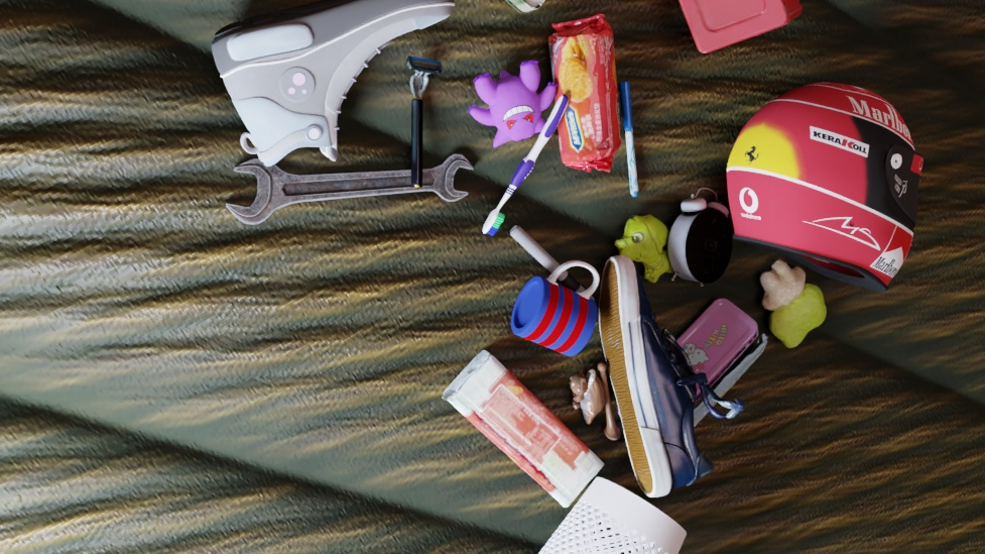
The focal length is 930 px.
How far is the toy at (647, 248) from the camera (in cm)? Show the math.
Endpoints: (648, 214), (649, 282)
True size ≈ 8.5 cm
Apparent size = sqrt((649 - 648)^2 + (282 - 214)^2) = 68 px
Distance from the camera = focal length * true size / apparent size = 930 * 8.5 / 68 = 116.2 cm
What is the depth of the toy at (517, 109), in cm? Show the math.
Endpoints: (468, 113), (556, 87)
True size ≈ 10.4 cm
Apparent size = sqrt((556 - 468)^2 + (113 - 87)^2) = 92 px
Distance from the camera = focal length * true size / apparent size = 930 * 10.4 / 92 = 105.1 cm
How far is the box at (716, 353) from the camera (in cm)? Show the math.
Endpoints: (767, 337), (693, 415)
True size ≈ 14.3 cm
Apparent size = sqrt((767 - 693)^2 + (415 - 337)^2) = 108 px
Distance from the camera = focal length * true size / apparent size = 930 * 14.3 / 108 = 123.1 cm
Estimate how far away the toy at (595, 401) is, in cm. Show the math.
Endpoints: (598, 362), (615, 440)
True size ≈ 10.1 cm
Apparent size = sqrt((615 - 598)^2 + (440 - 362)^2) = 80 px
Distance from the camera = focal length * true size / apparent size = 930 * 10.1 / 80 = 117.4 cm
